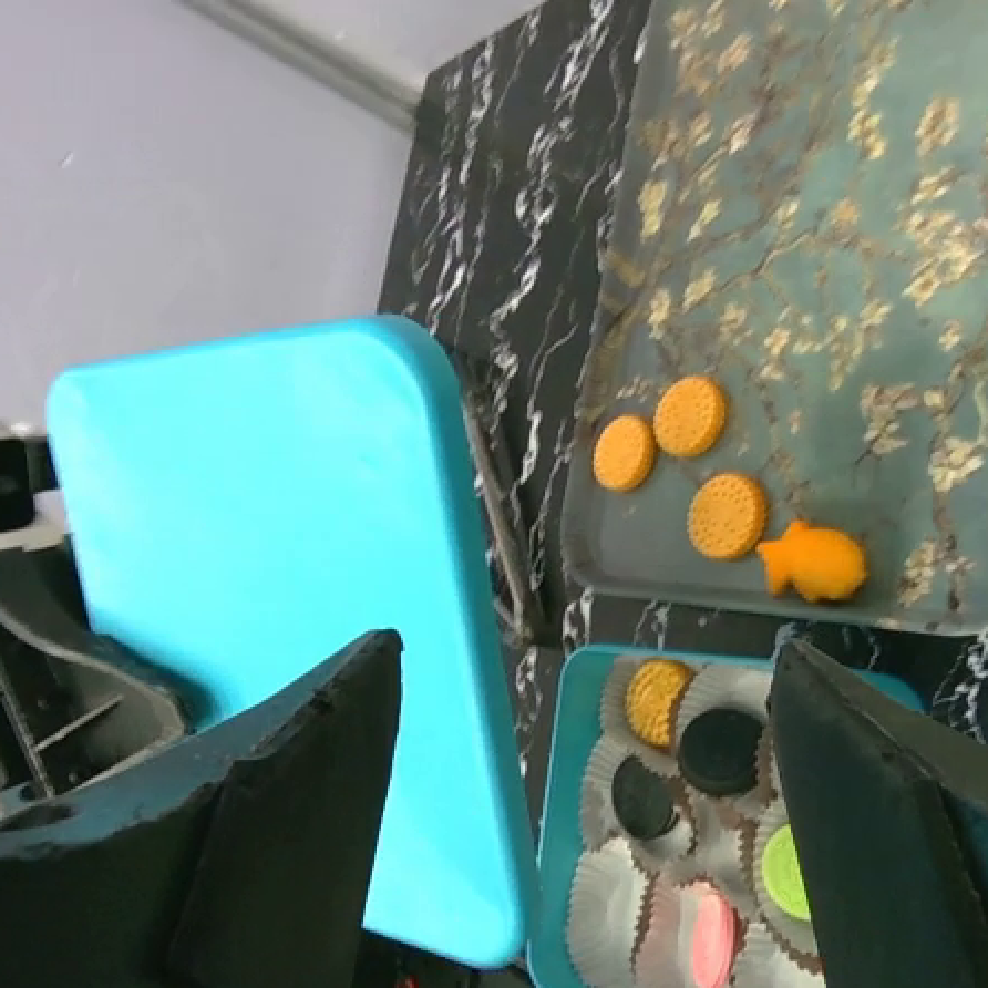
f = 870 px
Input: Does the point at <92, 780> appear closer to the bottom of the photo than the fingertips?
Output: yes
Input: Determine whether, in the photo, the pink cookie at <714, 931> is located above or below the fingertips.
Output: below
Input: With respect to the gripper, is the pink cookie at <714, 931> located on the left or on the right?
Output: right
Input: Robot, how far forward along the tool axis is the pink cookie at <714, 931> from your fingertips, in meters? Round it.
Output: 0.04
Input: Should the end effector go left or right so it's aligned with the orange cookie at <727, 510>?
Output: right
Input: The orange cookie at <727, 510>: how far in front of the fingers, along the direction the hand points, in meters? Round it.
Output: 0.23
